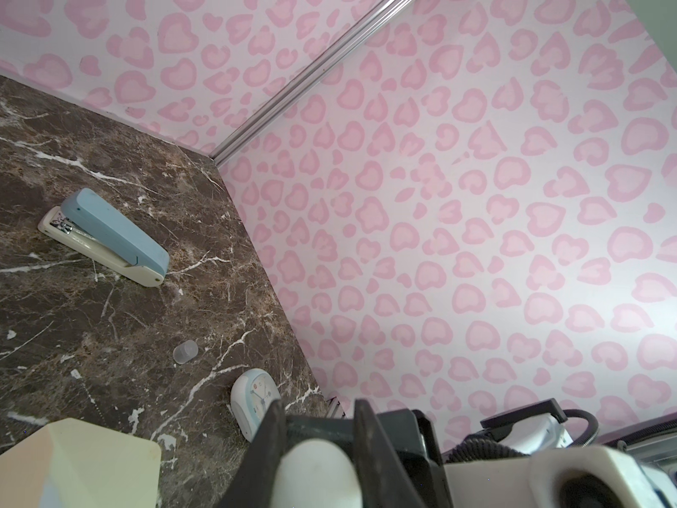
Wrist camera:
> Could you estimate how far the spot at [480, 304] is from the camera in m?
0.691 m
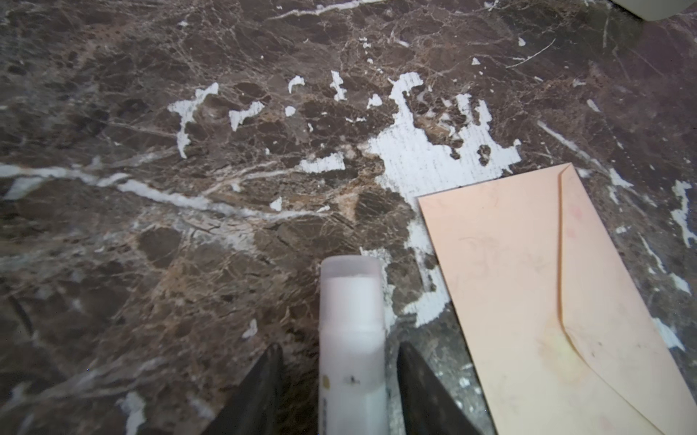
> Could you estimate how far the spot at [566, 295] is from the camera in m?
0.127 m
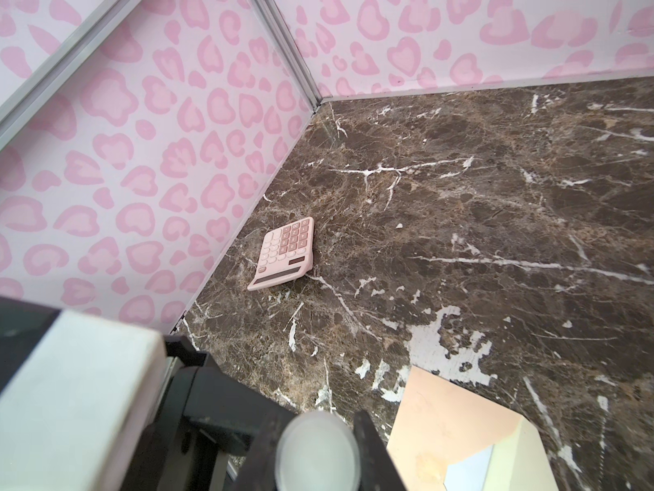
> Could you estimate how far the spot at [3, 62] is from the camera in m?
0.384 m
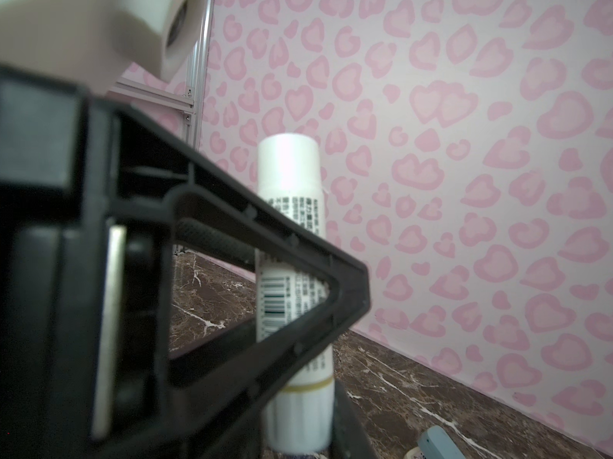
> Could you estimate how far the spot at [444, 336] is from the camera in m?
0.587 m
